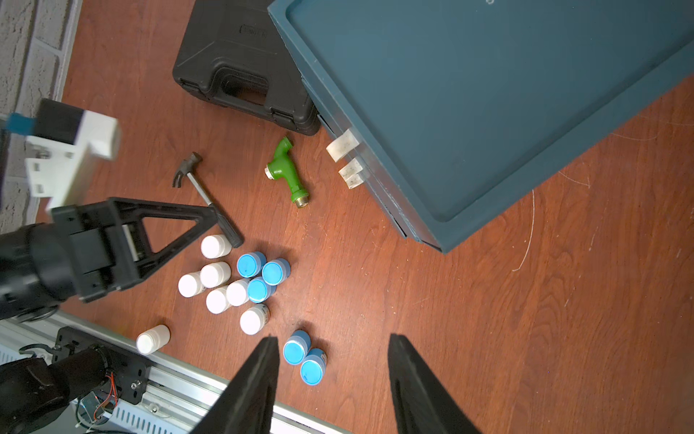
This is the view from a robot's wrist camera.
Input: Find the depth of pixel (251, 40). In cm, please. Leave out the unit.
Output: 33.4
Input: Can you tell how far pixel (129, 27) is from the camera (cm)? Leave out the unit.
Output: 45.3
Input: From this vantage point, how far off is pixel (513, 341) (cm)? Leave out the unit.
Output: 32.8
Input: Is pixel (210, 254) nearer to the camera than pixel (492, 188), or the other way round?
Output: pixel (492, 188)
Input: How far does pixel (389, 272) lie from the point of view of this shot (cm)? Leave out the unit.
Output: 35.8
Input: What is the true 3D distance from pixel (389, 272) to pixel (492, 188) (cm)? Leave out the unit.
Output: 24.4
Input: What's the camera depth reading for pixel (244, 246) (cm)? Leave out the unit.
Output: 39.7
